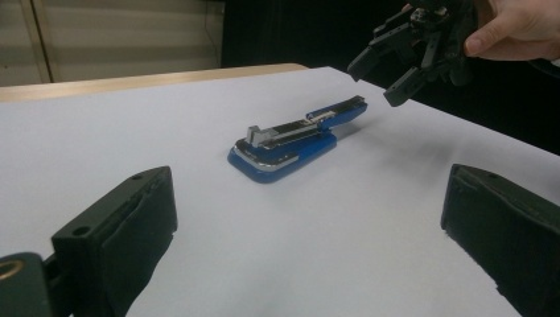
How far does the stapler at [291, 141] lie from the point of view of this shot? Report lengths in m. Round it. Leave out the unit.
0.29
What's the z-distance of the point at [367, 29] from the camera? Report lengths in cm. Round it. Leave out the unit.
77
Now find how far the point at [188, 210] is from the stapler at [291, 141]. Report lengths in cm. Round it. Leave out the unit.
12
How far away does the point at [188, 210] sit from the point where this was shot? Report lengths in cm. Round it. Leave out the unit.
22
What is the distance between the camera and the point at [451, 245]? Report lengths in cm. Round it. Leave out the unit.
24
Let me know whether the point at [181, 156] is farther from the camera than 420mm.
no
